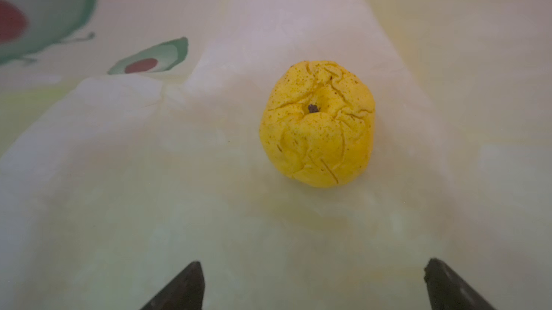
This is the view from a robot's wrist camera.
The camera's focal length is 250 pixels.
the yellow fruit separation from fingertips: 67mm
